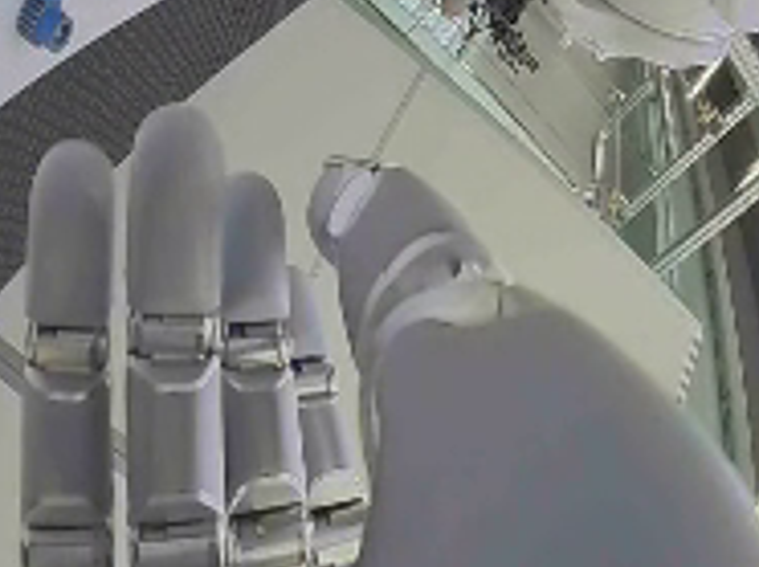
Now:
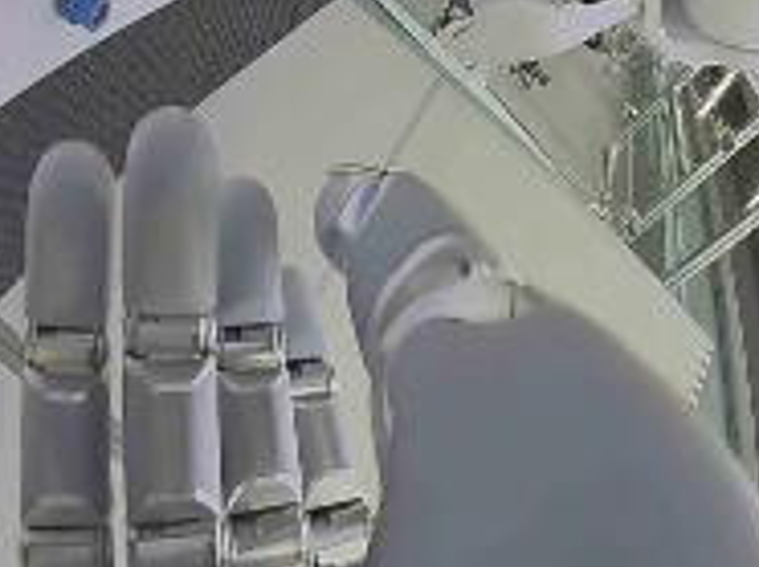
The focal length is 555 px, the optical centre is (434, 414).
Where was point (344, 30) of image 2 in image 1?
[325, 24]
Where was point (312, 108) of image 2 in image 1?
[295, 104]
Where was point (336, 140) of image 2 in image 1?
[323, 135]
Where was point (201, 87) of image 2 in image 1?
[178, 92]
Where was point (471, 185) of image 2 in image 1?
[456, 177]
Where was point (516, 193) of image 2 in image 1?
[501, 183]
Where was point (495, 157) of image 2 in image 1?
[480, 147]
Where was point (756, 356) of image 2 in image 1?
[748, 339]
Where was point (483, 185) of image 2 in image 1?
[468, 176]
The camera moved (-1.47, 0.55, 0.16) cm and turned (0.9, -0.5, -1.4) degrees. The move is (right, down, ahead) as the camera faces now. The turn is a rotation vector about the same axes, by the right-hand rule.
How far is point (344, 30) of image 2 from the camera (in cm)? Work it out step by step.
In image 1: (325, 24)
Lens distortion: too large to triangulate
Depth ≈ 114.9 cm
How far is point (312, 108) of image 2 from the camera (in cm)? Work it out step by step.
In image 1: (295, 104)
Lens distortion: too large to triangulate
Depth ≈ 112.3 cm
